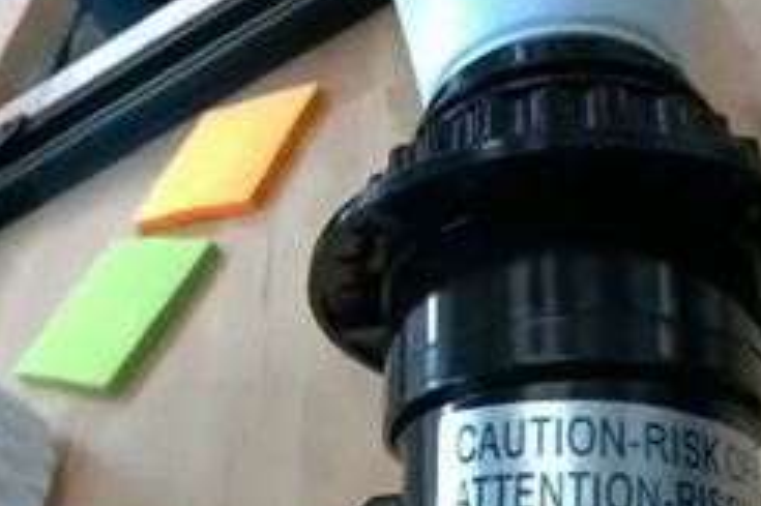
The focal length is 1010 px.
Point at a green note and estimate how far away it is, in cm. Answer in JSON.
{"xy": [107, 324], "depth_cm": 39.7}
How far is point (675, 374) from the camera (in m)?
0.08
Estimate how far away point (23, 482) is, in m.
0.34
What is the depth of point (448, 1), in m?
0.10
